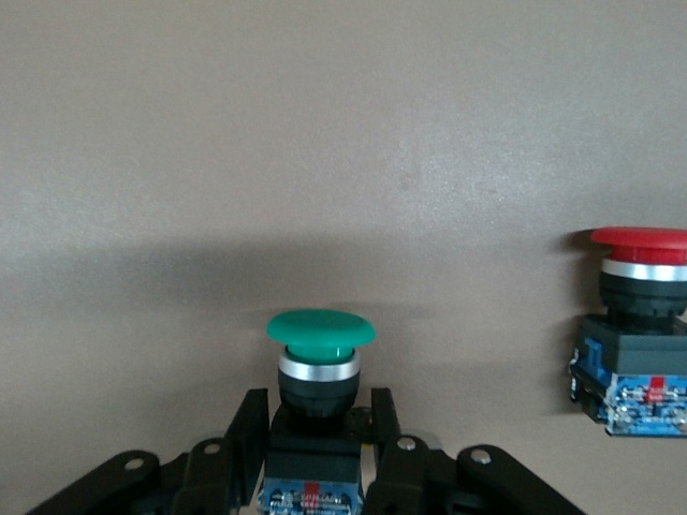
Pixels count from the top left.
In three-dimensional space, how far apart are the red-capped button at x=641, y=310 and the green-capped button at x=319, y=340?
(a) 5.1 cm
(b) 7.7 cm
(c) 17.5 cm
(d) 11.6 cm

d

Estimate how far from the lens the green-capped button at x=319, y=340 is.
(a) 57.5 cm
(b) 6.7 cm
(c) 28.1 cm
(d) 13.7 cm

d

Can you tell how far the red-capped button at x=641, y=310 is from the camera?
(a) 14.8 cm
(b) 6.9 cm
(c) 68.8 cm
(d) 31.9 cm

a

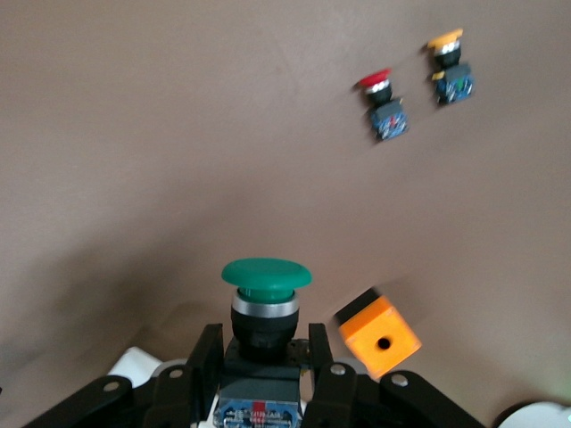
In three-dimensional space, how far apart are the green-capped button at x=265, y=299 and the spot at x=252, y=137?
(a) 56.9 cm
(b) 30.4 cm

b

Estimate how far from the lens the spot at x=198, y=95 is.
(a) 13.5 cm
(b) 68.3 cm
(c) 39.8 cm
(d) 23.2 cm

c

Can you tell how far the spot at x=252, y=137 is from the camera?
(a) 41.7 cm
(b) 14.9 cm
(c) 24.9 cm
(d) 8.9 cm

a

